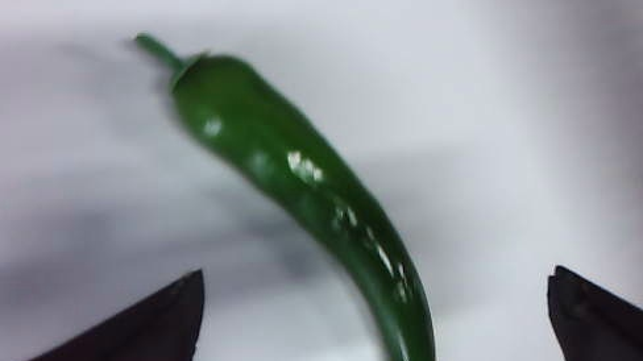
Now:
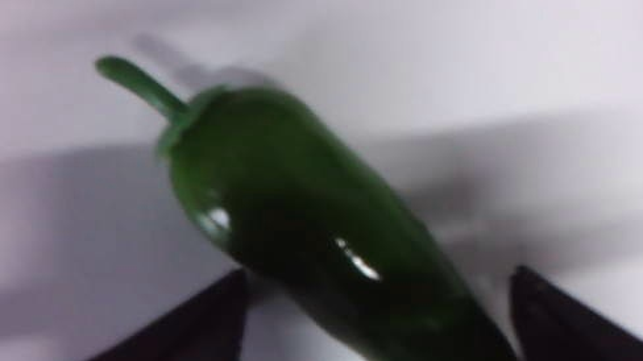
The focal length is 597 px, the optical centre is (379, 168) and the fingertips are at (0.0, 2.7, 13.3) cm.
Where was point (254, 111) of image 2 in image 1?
[225, 65]
